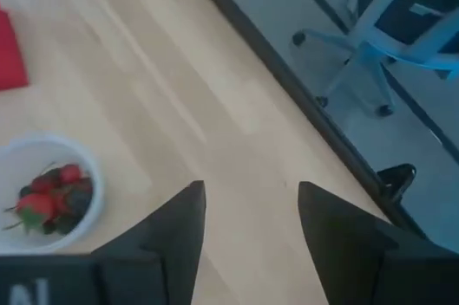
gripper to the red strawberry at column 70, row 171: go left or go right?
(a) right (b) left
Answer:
(b) left
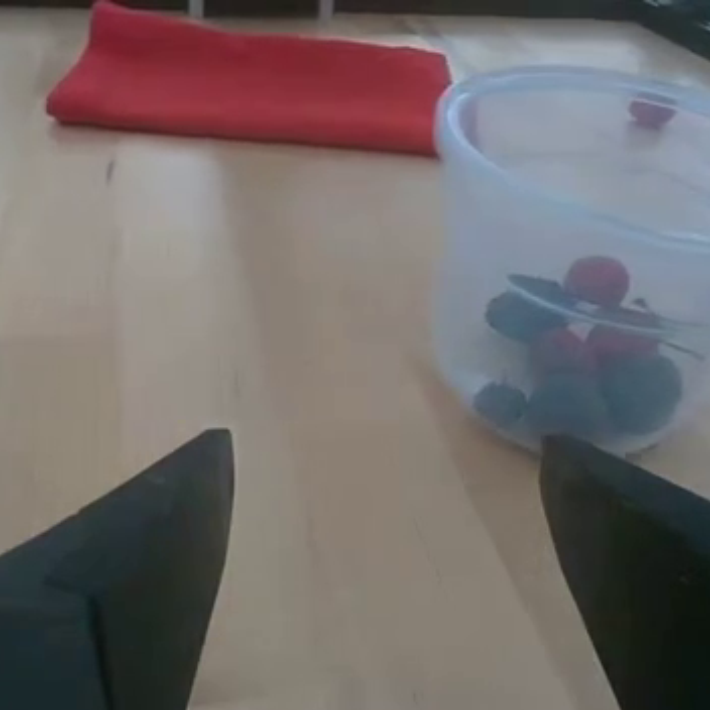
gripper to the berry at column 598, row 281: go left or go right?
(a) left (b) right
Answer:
(b) right
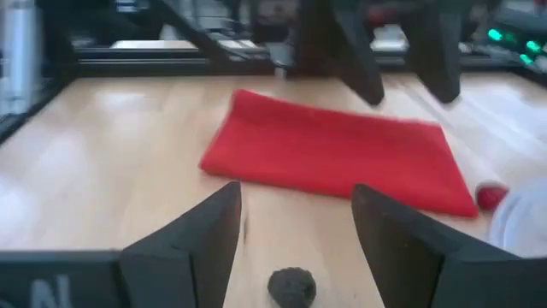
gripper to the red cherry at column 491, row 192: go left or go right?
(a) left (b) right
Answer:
(b) right
